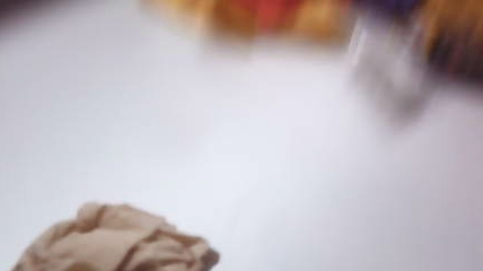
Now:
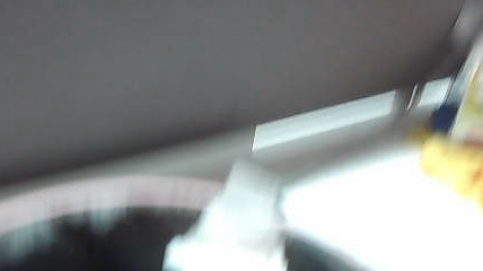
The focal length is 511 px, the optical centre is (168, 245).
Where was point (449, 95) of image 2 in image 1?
out of view
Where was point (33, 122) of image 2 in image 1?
out of view
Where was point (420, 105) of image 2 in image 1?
out of view
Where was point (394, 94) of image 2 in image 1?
out of view
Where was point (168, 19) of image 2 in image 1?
out of view
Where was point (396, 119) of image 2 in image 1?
out of view
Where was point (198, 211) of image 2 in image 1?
out of view
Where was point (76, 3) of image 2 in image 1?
out of view
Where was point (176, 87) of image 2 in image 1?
out of view
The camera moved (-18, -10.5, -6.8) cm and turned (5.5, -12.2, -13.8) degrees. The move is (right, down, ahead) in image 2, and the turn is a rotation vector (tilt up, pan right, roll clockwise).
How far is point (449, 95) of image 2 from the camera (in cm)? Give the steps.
Same point in image 1: out of view, so can't triangulate
Depth: about 72.5 cm
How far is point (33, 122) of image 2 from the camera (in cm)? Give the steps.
Same point in image 1: out of view, so can't triangulate
Depth: about 52.4 cm
